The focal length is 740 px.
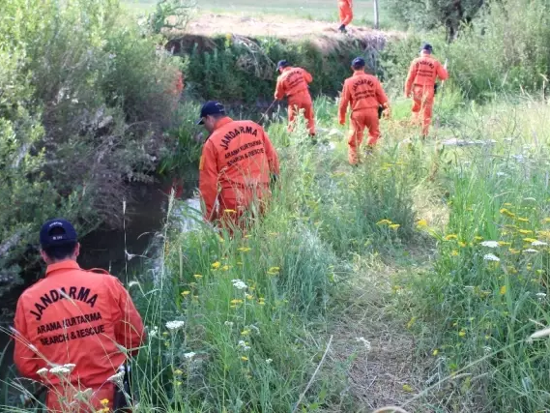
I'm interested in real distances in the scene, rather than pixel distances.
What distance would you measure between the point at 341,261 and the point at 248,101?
15955mm

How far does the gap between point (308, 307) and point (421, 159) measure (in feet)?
13.5

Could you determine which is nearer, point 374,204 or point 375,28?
point 374,204

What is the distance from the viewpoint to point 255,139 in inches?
263

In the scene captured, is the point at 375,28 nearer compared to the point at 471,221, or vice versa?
the point at 471,221

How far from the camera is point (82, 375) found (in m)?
4.00

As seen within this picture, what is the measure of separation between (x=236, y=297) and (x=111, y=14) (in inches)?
357

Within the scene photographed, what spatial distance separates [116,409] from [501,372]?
2.01 m

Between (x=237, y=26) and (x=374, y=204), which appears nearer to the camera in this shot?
(x=374, y=204)

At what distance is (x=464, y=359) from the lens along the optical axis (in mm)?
4149

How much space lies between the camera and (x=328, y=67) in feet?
77.4

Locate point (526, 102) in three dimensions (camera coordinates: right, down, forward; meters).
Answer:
(3.58, -1.49, 10.59)

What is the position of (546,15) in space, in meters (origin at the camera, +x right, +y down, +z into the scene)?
(6.42, -4.50, 17.60)

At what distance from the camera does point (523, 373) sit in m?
3.93

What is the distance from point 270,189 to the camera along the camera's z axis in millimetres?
6660

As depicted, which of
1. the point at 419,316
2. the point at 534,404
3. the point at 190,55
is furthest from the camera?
the point at 190,55

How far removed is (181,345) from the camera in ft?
14.2

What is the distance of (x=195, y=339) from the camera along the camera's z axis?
4205 millimetres

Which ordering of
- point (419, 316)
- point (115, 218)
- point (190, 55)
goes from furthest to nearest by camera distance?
point (190, 55) > point (115, 218) > point (419, 316)

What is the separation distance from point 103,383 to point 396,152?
210 inches

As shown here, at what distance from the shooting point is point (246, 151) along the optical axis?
261 inches

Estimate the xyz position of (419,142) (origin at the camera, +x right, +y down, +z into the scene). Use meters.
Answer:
(1.70, -0.75, 8.74)

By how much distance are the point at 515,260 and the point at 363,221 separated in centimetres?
216
